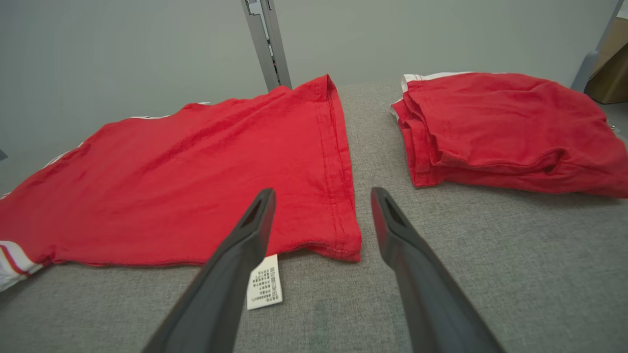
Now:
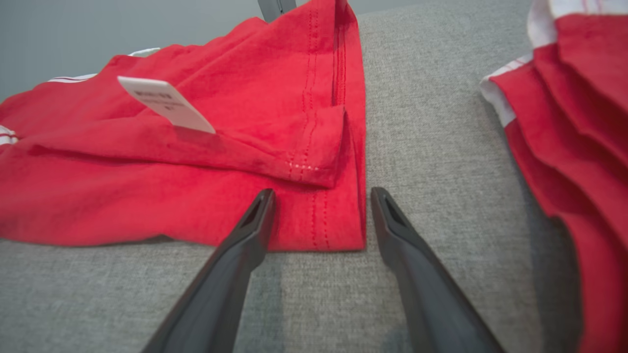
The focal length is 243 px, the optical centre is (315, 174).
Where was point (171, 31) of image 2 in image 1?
[199, 96]
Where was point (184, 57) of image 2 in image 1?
[243, 104]
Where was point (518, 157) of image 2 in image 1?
[401, 127]
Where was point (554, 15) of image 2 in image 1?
[407, 81]
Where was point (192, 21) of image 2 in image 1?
[216, 90]
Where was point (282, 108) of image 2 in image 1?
[307, 121]
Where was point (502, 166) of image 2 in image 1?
[397, 132]
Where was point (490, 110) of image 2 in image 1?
[394, 117]
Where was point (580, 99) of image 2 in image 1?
[412, 104]
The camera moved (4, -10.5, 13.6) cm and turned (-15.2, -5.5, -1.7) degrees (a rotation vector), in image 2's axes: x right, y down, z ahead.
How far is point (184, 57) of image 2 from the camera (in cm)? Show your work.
In image 1: (243, 104)
Lens distortion: small
With the camera's turn undone = (243, 104) rotated by (15.2, 5.5, 1.7) degrees = (264, 27)
Parallax in x = 264 − 184 = 80 px
Pixels from centre = 264 − 315 = -51 px
Depth = (focal length × move right − pixels from centre × move ahead) / parallax = (243 × 4 − (-51) × 13.6) / 80 = (972 − (-693.6)) / 80 = 1665.6 / 80 = 20.8 cm
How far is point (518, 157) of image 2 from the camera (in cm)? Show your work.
In image 1: (401, 127)
Lens distortion: small
With the camera's turn undone = (401, 127) rotated by (15.2, 5.5, 1.7) degrees = (441, 54)
Parallax in y = 54 − 157 = -103 px
Pixels from centre = 54 − 174 = -120 px
Depth = (focal length × move down − pixels from centre × move ahead) / parallax = (243 × (-10.5) − (-120) × 13.6) / (-103) = (-2551.5 − (-1632)) / (-103) = -919.5 / (-103) = 8.9 cm
